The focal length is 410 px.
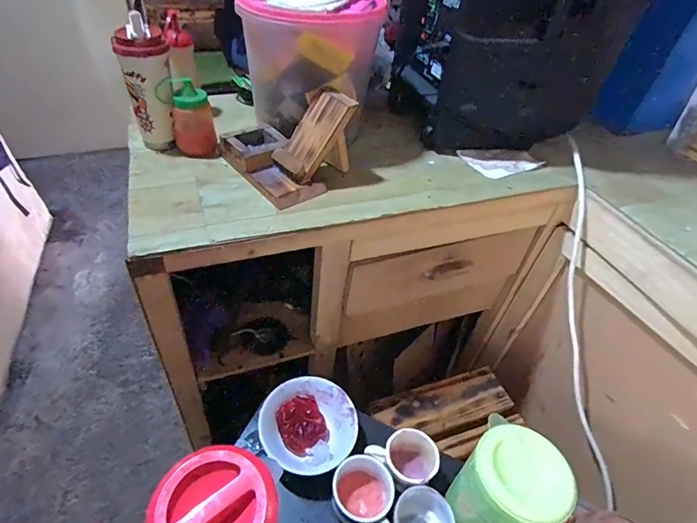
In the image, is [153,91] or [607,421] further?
[607,421]

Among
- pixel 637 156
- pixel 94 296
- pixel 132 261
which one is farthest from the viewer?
pixel 94 296

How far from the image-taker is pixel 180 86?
2.308 ft

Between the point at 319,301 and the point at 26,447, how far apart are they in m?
1.300

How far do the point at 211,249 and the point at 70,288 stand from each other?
1619mm

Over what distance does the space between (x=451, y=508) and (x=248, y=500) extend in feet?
1.041

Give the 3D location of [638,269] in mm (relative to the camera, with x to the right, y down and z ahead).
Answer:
(477, 14, 718)

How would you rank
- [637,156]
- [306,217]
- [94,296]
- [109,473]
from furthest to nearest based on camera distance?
[94,296]
[109,473]
[637,156]
[306,217]

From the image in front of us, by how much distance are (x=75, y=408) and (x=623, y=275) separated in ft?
5.574

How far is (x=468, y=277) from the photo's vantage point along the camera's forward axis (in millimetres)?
922

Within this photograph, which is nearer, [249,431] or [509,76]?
[249,431]

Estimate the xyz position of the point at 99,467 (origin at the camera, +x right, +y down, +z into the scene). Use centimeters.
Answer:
(-83.9, 69.2, 131.5)

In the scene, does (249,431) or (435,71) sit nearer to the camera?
(249,431)

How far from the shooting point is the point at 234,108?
939 millimetres

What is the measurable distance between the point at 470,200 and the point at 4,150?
5.123ft

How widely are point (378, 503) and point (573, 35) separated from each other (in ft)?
2.750

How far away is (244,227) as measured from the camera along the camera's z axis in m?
0.612

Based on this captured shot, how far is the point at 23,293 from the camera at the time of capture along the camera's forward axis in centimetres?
174.7

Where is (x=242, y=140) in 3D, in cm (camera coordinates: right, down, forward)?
(-20.3, -23.0, 76.4)

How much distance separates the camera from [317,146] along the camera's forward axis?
0.665 meters

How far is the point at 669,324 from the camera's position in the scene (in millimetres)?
699

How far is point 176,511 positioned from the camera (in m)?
0.400

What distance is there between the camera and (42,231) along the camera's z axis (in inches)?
75.32
